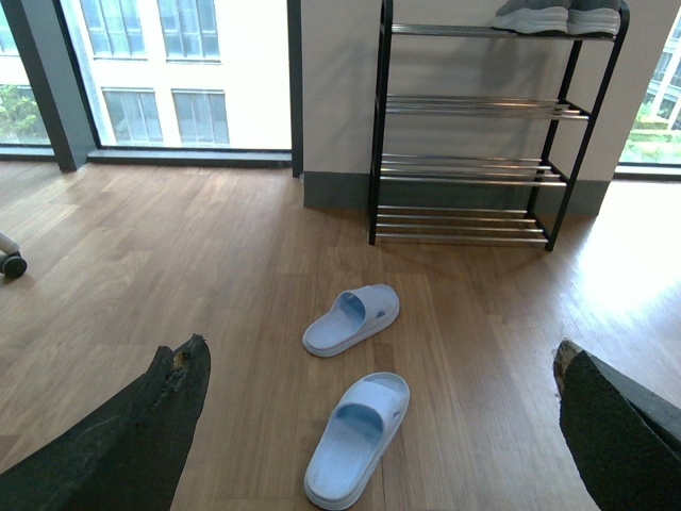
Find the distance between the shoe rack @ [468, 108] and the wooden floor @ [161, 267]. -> About 34.7 inches.
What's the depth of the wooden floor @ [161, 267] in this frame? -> About 41.1 inches.
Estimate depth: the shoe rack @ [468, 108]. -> About 43.4 inches.
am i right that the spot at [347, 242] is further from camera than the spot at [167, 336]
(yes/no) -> Yes.
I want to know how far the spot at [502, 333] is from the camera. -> About 33.2 inches.
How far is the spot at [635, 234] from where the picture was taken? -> About 46.9 inches.
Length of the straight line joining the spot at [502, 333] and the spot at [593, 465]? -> About 32.0 inches.
